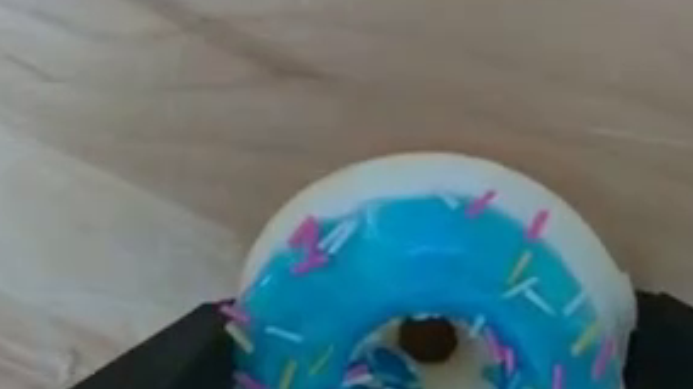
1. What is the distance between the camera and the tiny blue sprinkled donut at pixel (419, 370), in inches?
It's 4.1 inches away.
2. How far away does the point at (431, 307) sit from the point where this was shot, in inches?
I'd estimate 3.7 inches.
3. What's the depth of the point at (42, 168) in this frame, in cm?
Maybe 11.1 centimeters.
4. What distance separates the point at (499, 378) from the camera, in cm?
I'd say 9.9 centimeters.
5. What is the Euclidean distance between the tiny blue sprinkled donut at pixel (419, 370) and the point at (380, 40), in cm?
Straight line: 4.3 centimeters.
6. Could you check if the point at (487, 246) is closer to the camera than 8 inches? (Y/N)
Y
